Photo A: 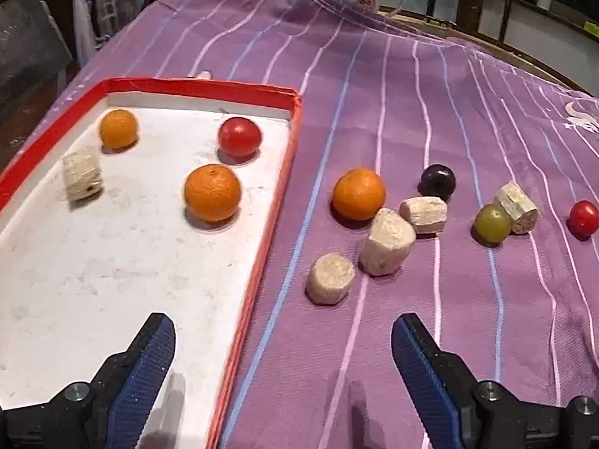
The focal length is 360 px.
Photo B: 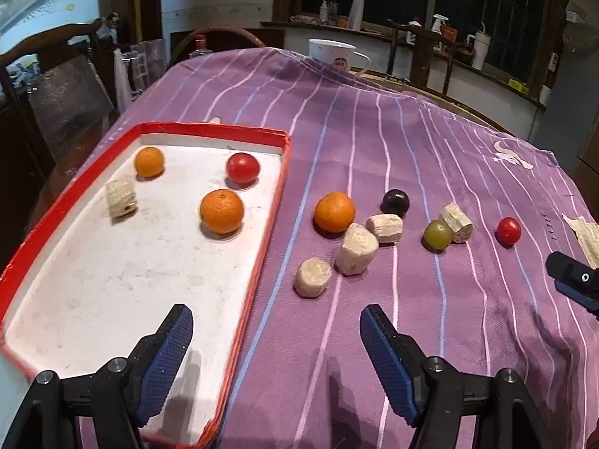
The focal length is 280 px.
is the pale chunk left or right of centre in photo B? left
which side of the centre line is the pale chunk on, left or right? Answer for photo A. left
